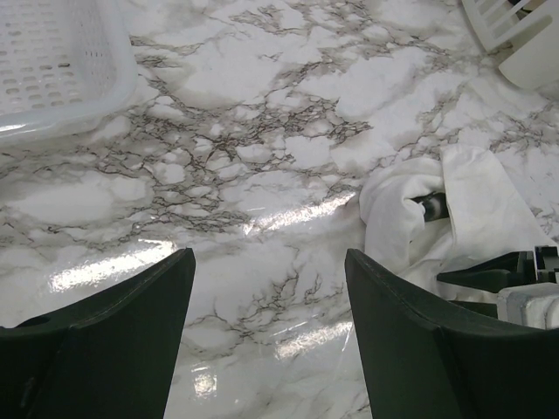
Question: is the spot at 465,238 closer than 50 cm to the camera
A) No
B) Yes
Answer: B

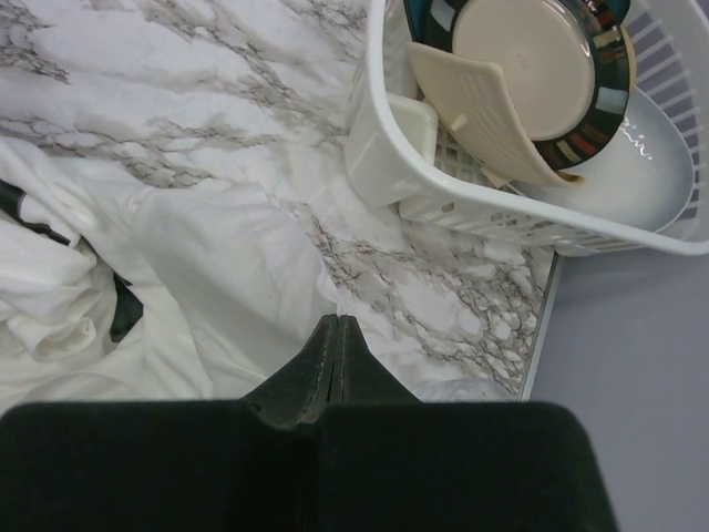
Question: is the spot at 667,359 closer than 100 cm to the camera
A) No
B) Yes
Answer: B

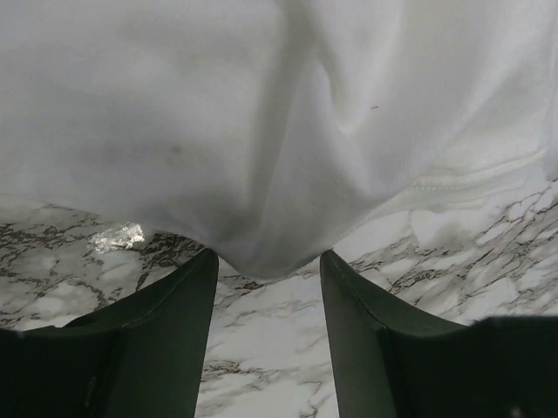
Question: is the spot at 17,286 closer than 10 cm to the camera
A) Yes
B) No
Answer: B

